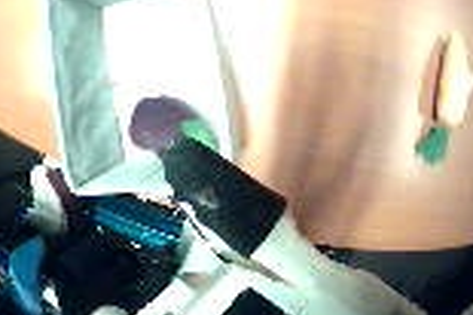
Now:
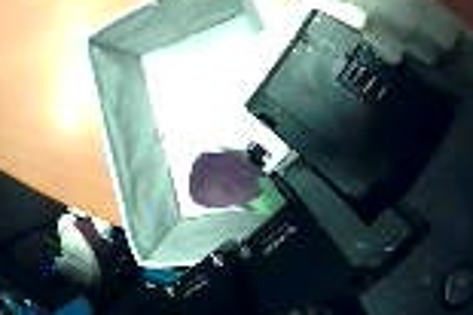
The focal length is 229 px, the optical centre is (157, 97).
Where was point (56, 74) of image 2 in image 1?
[30, 23]
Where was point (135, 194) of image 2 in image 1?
[76, 127]
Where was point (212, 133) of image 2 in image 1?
[158, 83]
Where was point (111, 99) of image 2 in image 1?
[63, 41]
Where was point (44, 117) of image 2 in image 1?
[17, 63]
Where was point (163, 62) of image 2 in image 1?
[122, 15]
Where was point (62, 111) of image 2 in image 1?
[33, 58]
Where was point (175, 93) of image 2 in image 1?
[130, 44]
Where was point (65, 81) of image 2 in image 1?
[38, 29]
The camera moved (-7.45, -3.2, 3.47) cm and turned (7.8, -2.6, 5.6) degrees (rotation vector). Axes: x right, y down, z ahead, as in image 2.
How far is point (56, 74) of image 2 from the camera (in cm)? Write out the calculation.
Same point in image 1: (30, 23)
Lens distortion: too large to triangulate
Depth ≈ 59.1 cm
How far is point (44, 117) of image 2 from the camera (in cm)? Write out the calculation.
Same point in image 1: (17, 63)
Lens distortion: too large to triangulate
Depth ≈ 60.8 cm
